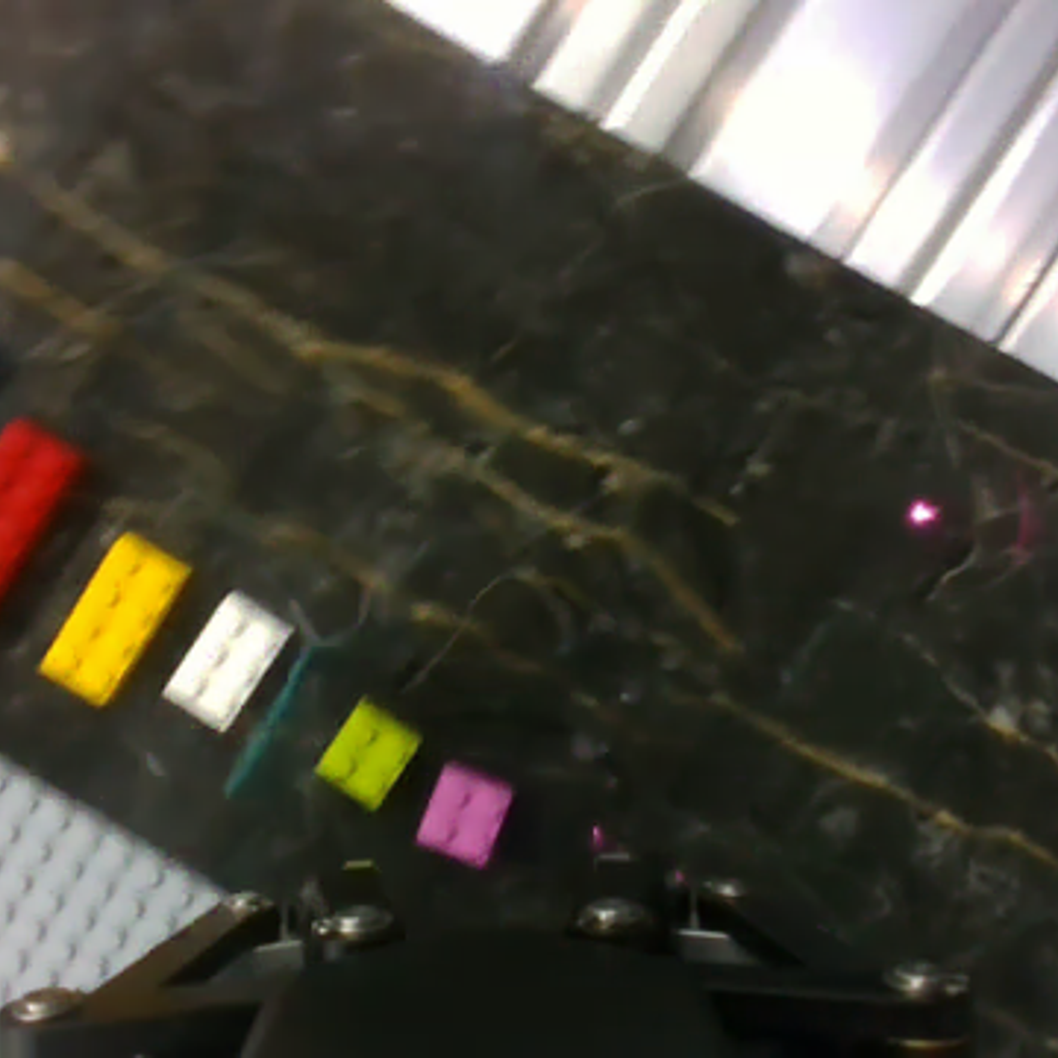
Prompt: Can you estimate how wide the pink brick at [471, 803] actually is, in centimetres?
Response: 1.6

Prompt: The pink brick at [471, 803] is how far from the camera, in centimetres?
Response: 28.8

